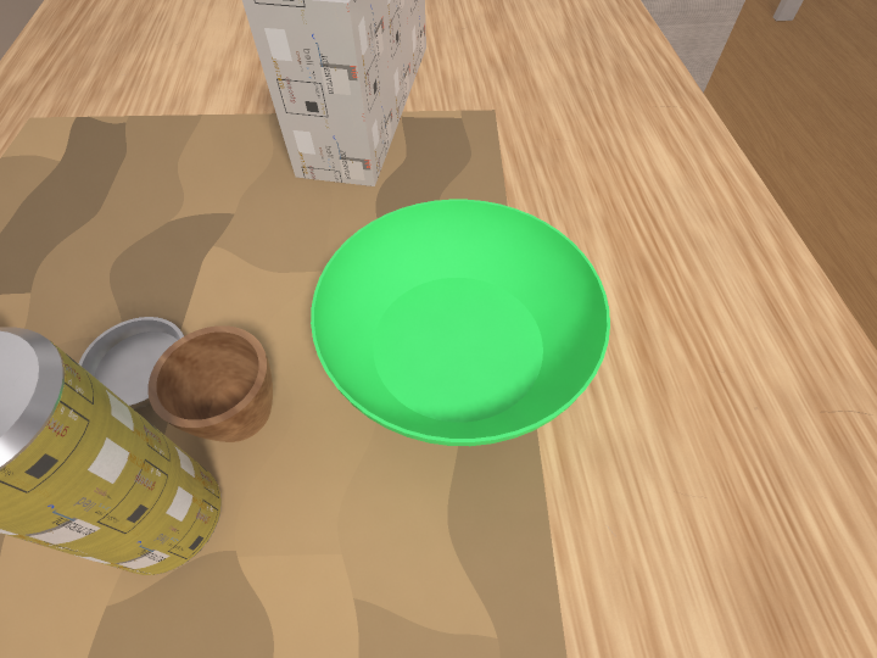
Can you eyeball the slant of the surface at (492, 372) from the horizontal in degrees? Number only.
0
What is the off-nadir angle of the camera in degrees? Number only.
34
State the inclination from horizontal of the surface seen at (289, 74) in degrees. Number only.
90
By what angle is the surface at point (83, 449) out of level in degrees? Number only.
90
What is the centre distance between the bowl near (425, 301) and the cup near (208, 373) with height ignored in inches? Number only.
5.1
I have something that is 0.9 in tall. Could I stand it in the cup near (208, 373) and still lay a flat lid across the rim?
Yes.
